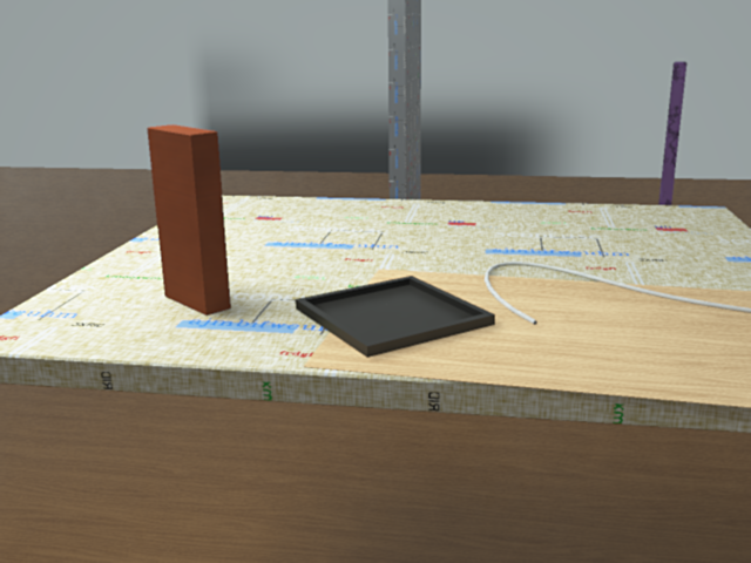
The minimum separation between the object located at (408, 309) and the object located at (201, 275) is 64 millimeters.
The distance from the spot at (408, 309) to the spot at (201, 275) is 201 millimeters.
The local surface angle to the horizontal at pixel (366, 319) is 0 degrees.
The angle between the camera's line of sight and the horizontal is 18 degrees.
